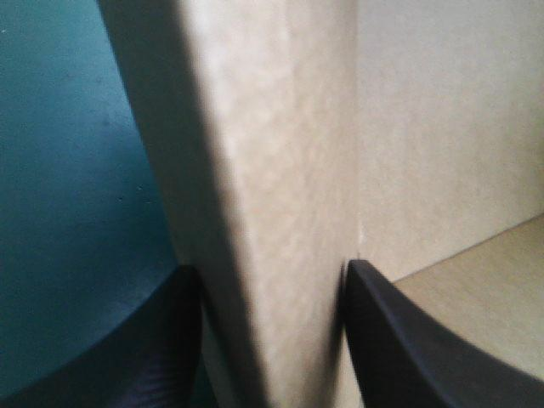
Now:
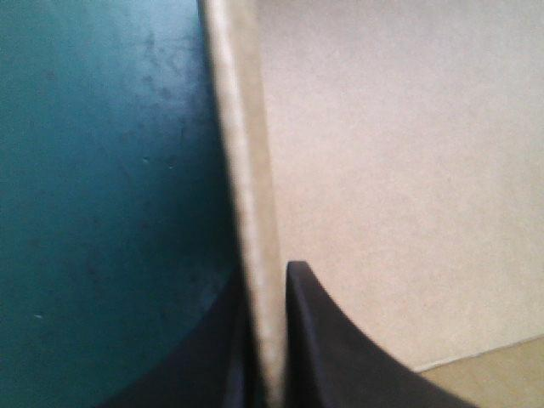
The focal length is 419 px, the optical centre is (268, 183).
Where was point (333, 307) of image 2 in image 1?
on the gripper
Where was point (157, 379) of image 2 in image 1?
on the gripper
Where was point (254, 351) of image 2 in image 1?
on the gripper
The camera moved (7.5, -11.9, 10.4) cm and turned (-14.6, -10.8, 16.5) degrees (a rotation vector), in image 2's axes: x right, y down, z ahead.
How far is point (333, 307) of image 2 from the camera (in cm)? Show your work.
In image 1: it moves with the camera, so can't triangulate
Depth by eye ≈ 9.1 cm
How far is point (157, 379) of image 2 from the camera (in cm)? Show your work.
In image 1: it moves with the camera, so can't triangulate
Depth by eye ≈ 6.6 cm
